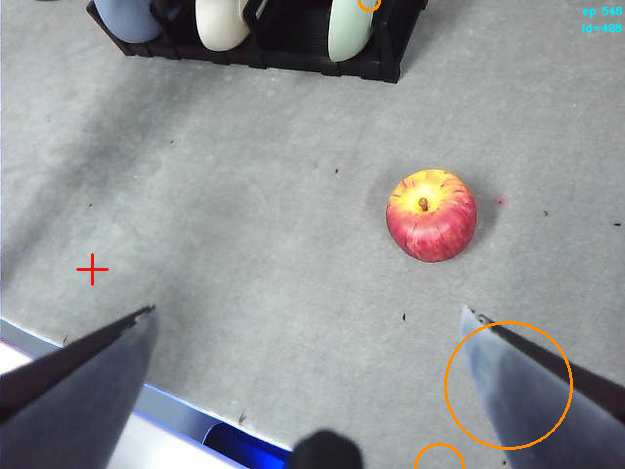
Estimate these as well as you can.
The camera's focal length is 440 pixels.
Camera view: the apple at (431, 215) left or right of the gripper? right
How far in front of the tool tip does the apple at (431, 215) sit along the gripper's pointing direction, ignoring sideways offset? 8 inches
